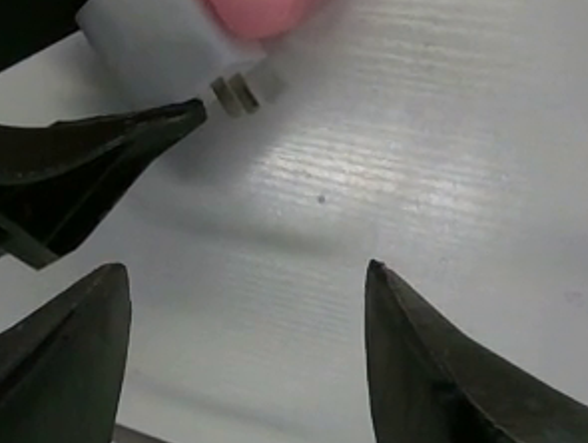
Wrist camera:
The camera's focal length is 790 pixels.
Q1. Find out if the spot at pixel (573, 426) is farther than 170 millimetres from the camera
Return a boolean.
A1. false

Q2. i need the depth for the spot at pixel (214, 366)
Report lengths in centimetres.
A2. ~36.0 centimetres

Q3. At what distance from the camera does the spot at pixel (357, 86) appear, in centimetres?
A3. ~29.4 centimetres

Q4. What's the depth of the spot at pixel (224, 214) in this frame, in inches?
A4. ~13.2 inches

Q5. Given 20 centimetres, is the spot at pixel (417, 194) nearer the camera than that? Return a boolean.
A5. false

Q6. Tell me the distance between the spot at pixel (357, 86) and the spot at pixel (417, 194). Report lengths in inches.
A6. ~1.8 inches

